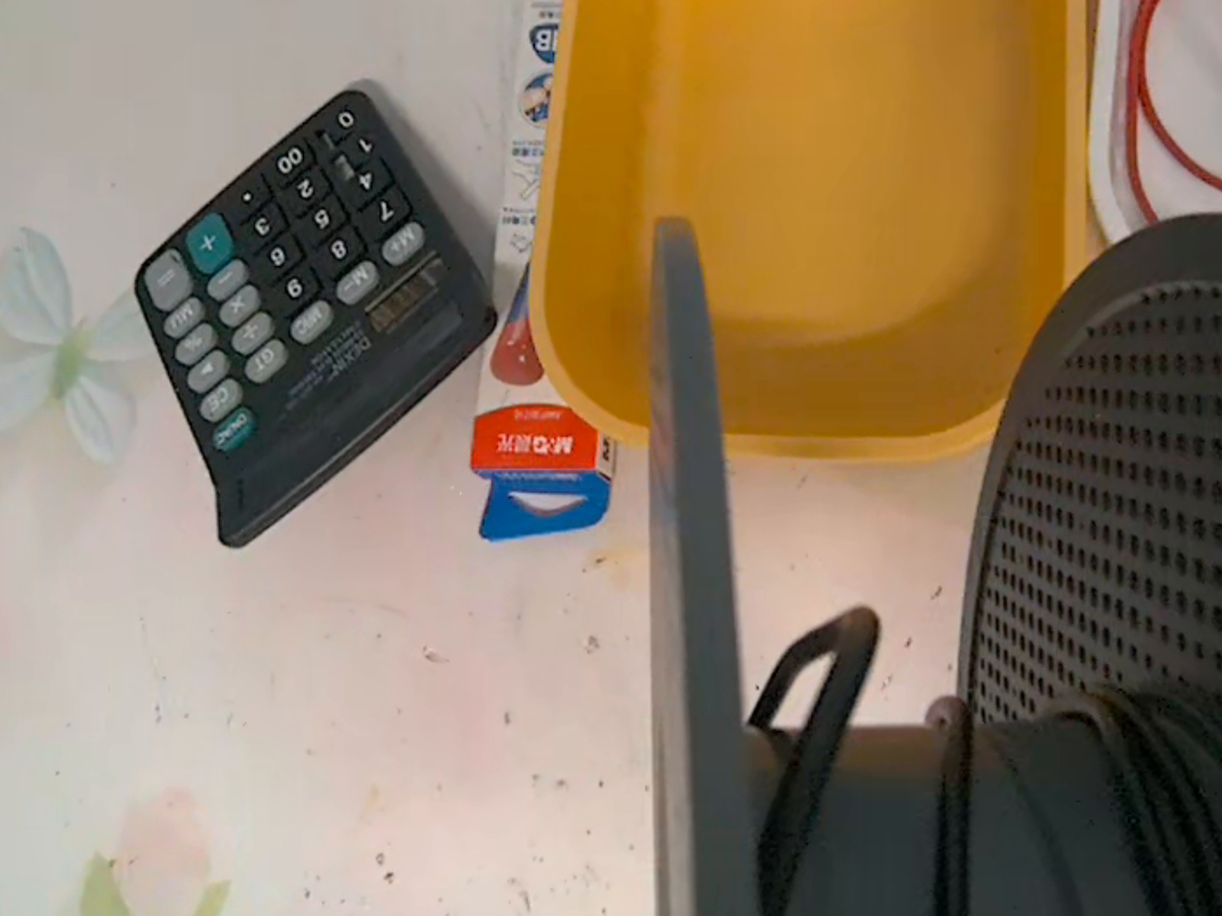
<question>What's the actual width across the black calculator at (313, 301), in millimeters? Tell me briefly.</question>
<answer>The span of the black calculator at (313, 301) from edge to edge is 116 millimetres.</answer>
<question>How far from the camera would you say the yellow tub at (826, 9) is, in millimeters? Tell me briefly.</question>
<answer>The estimated depth of the yellow tub at (826, 9) from the camera is 436 millimetres.</answer>
